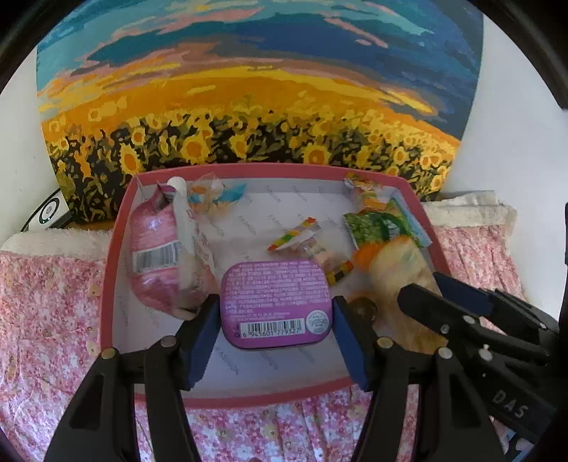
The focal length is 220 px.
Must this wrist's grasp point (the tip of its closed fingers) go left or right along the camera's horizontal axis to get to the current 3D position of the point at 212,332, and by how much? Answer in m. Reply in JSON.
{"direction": "left", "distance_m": 0.029}

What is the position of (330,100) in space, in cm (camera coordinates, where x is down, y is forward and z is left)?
(-12.1, 15.2, -4.7)

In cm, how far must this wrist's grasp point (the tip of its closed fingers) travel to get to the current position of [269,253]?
4.8

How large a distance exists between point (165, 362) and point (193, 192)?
0.415 feet

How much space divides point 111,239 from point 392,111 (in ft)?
0.878

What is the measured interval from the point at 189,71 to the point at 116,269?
15.5 cm

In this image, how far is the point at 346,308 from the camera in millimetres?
101

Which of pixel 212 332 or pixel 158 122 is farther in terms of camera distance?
pixel 158 122

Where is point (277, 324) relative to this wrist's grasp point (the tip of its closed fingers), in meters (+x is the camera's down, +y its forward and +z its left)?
(0.005, -0.030, -0.001)

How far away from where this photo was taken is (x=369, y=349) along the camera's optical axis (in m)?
0.071

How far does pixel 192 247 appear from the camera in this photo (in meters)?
0.093

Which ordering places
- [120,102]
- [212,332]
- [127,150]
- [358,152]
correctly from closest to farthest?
1. [212,332]
2. [120,102]
3. [127,150]
4. [358,152]

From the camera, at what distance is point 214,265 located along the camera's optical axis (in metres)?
0.158

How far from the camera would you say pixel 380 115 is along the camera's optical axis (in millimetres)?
165

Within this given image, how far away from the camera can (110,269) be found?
11.8cm

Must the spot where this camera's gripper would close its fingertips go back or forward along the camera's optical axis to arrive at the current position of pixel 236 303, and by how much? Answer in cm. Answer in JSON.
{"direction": "back", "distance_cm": 2.7}

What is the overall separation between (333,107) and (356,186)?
7.8cm

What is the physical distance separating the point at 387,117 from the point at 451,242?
0.171 m

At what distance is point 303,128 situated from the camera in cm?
16.9

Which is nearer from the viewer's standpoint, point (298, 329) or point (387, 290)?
point (298, 329)

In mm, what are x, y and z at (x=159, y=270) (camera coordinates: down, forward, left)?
(12, 85, 50)

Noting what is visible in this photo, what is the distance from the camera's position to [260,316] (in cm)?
10.1

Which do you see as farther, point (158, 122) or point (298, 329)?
point (158, 122)

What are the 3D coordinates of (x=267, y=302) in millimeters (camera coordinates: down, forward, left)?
(30, 105, 4)

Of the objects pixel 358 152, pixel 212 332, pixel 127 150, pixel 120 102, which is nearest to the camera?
pixel 212 332

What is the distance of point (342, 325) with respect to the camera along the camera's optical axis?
3.72 inches

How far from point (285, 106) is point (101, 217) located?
0.216 m
